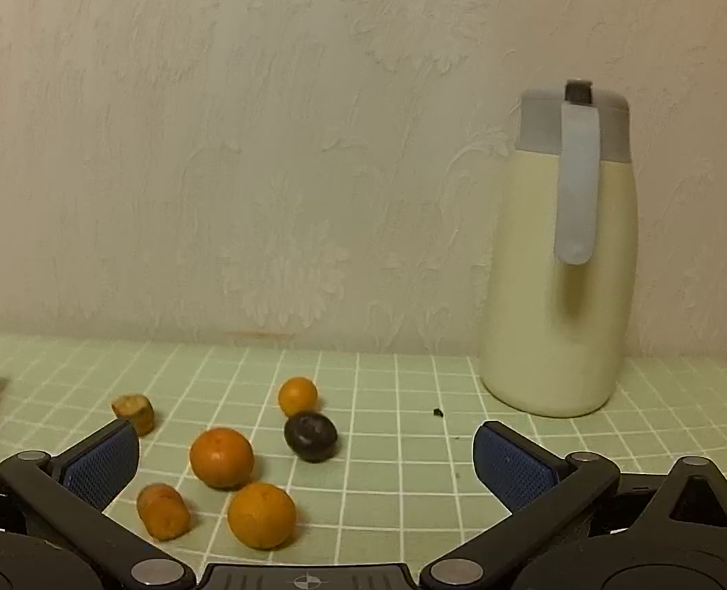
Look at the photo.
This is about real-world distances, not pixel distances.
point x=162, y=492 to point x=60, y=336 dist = 14 in
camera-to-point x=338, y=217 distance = 20 in
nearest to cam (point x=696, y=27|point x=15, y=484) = point x=15, y=484
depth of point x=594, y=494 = 3 in
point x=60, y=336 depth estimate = 21 in
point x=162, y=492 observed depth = 11 in
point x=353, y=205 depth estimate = 20 in
